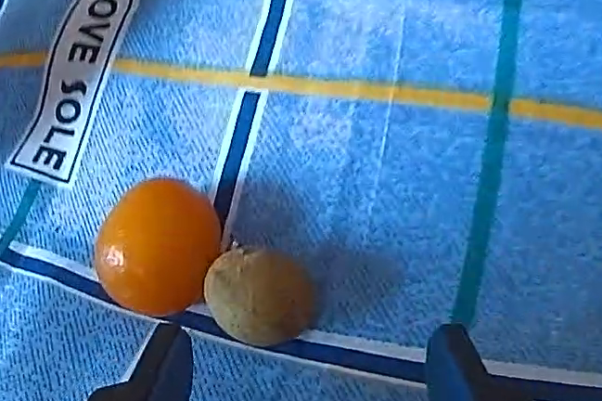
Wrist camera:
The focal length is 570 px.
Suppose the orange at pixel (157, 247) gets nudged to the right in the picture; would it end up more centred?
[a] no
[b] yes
b
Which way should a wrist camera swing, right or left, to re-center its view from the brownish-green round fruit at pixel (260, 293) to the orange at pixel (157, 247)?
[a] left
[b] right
a
